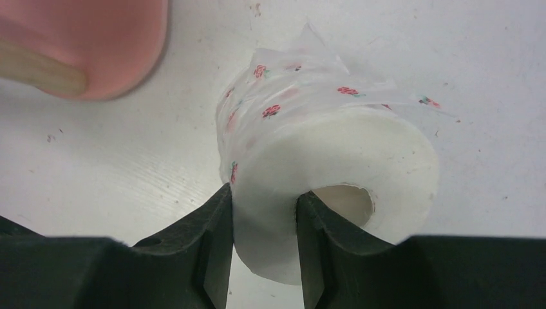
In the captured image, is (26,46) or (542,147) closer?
(26,46)

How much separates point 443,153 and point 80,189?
431 millimetres

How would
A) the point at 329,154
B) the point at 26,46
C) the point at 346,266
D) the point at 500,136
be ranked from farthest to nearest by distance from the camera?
the point at 500,136 → the point at 26,46 → the point at 329,154 → the point at 346,266

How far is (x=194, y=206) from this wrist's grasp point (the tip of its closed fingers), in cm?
20.3

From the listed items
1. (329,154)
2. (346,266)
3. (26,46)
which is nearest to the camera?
(346,266)

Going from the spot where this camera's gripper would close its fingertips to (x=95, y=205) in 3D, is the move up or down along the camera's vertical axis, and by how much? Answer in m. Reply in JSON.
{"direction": "down", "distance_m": 0.043}

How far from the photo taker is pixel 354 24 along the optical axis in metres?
0.32

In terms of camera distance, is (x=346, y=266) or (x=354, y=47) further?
(x=354, y=47)

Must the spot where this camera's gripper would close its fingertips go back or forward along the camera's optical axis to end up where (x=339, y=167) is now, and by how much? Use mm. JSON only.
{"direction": "back", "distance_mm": 27}

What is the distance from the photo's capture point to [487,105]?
0.33 metres

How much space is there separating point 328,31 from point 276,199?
26.3cm

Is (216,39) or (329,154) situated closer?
(329,154)

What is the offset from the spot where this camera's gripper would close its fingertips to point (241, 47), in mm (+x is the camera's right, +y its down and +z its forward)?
(-31, -141, 173)

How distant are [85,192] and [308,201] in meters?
0.32

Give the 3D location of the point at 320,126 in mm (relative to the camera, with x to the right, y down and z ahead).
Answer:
(19, -11, 110)

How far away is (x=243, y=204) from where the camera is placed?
12.5 centimetres

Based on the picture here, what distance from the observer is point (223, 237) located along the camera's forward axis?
0.10 metres

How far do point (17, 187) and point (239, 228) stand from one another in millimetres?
345

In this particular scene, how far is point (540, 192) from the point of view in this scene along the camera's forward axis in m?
0.33

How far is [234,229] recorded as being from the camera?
0.13 meters

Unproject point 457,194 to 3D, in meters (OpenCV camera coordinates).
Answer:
(0.220, 0.047, 0.327)

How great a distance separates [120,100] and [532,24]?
0.49 meters

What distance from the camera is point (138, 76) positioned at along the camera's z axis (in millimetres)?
299

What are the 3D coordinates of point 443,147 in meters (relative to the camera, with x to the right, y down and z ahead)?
(0.203, -0.008, 0.326)

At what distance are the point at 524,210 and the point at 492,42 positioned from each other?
202 mm

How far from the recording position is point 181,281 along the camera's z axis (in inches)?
2.17

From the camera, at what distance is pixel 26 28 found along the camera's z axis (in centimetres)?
29.4
